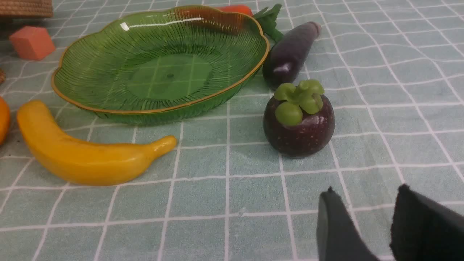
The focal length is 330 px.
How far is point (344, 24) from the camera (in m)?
0.487
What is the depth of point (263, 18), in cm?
45.0
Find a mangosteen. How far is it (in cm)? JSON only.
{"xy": [299, 123], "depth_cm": 26.5}
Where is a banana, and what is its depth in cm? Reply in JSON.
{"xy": [87, 155], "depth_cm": 27.7}
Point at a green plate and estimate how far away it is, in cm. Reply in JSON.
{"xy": [152, 116], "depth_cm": 32.0}
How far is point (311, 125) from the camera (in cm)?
26.6
